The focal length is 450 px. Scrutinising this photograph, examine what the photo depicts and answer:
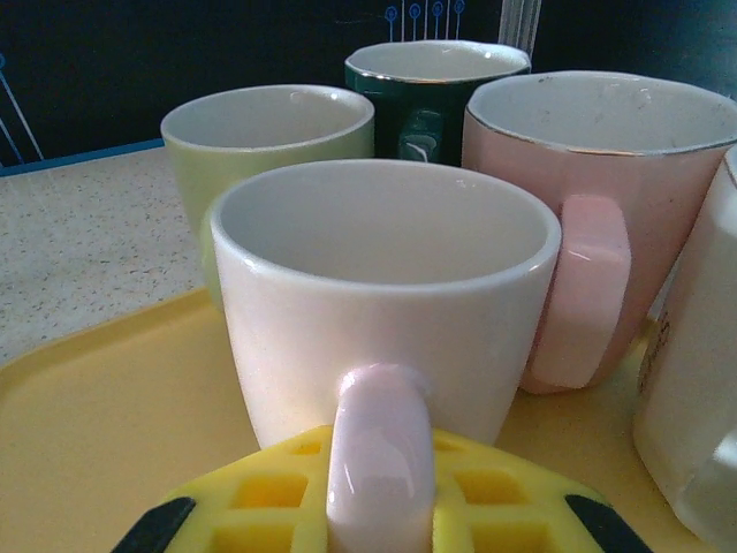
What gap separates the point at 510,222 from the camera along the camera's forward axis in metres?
0.117

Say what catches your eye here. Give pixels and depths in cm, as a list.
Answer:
- pale green mug [267,129]: 20.5 cm

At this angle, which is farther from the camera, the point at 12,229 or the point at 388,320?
the point at 12,229

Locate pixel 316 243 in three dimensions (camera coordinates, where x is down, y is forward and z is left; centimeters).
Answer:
(-1.2, 14.1, 1.7)

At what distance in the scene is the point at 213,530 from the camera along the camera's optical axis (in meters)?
0.057

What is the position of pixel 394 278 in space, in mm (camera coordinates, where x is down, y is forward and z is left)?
(-1, 147, -8)

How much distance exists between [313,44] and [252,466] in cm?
57.0

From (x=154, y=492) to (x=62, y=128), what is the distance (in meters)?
0.452

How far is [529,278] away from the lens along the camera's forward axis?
85 mm

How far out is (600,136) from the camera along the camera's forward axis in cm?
16.9

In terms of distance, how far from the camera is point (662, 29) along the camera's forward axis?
512 mm

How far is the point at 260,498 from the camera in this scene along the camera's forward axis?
0.233 feet

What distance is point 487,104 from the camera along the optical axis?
0.160 m

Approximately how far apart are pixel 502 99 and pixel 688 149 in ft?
0.236

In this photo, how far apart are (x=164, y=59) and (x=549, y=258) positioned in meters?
0.516

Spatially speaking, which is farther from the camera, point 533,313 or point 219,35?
point 219,35

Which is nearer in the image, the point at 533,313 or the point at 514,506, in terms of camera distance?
the point at 514,506

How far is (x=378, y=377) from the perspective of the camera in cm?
8.0
